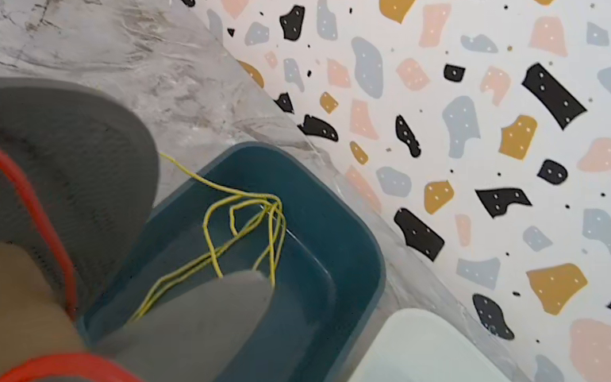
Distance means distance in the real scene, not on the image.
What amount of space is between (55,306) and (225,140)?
0.40 m

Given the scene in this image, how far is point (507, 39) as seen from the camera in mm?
477

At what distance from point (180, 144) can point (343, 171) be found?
200mm

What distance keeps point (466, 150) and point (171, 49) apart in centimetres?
32.7

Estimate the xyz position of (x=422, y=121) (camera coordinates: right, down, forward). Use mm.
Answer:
(110, -68, 551)

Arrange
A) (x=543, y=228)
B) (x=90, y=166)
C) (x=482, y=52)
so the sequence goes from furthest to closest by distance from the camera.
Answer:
(x=543, y=228), (x=482, y=52), (x=90, y=166)

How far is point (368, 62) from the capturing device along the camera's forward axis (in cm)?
55.7

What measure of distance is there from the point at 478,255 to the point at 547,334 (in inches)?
3.41

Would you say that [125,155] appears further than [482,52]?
No

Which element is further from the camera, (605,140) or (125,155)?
(605,140)

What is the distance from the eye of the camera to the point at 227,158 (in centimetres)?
44.5

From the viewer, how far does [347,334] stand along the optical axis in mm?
416

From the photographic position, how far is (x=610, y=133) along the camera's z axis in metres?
0.47

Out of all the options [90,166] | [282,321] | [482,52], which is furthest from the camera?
[482,52]

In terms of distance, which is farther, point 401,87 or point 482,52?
point 401,87

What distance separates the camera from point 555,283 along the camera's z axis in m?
0.55

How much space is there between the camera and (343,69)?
57.6cm

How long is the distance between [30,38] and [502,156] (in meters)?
0.47

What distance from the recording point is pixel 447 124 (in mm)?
538

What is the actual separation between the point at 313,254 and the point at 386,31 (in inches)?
8.44

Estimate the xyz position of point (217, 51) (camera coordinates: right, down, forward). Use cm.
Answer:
(-10.8, -15.9, 62.4)

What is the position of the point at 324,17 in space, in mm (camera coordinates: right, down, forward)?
(17, -175, 565)

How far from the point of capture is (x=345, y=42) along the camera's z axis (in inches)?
22.11
